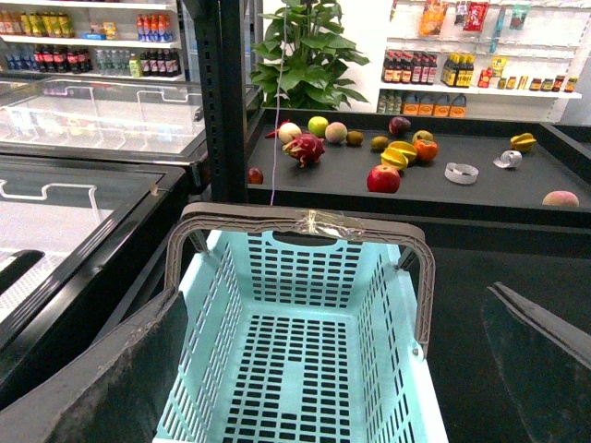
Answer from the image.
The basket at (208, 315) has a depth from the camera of 50.8 cm.
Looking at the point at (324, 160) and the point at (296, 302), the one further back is the point at (324, 160).
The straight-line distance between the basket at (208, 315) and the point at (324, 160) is 93.0 cm.
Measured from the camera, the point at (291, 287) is 68.0 cm away.
